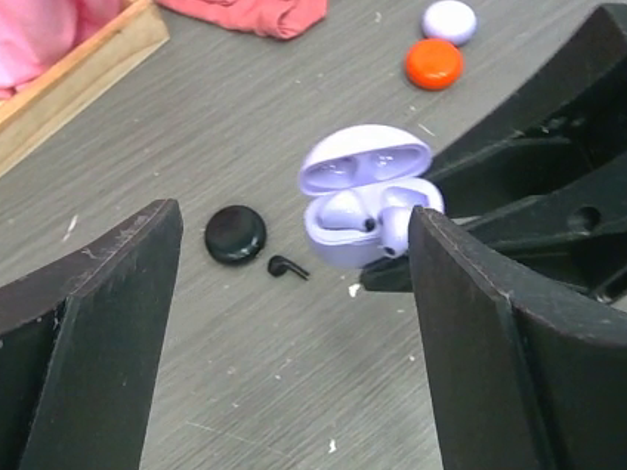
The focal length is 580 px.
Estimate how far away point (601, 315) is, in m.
0.079
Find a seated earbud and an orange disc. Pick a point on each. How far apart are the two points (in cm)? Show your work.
Seated earbud: pixel (345, 210), depth: about 19.6 cm
Orange disc: pixel (434, 59), depth: about 50.8 cm
Difference across the image: about 14.2 cm
Depth difference = 50.8 - 19.6 = 31.2 cm
Total distance = sqrt(difference across the image^2 + depth difference^2) = sqrt(14.2^2 + 31.2^2) = 34.3 cm
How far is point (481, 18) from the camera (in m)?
0.554
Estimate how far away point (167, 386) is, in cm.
41.1
